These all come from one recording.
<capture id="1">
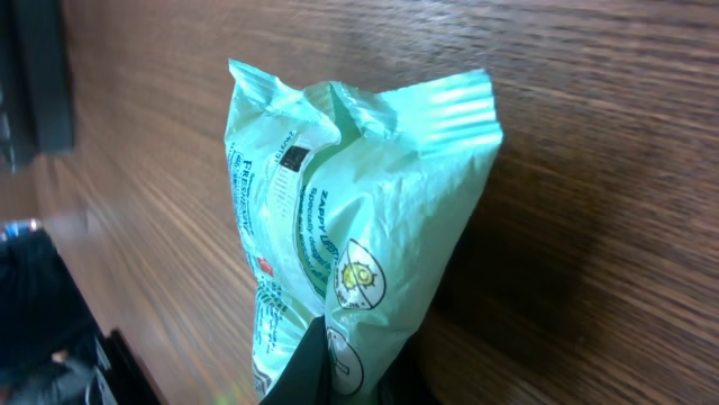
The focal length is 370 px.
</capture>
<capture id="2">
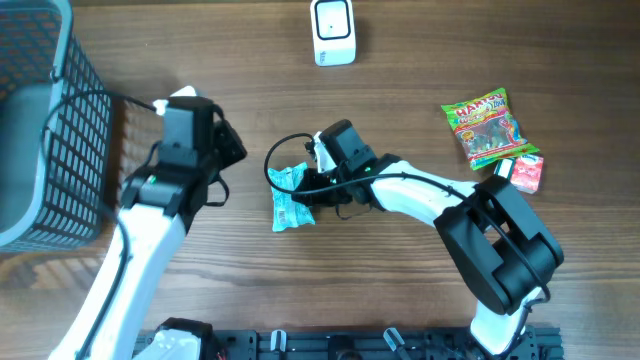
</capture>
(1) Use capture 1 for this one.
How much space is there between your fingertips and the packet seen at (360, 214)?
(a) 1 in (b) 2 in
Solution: b
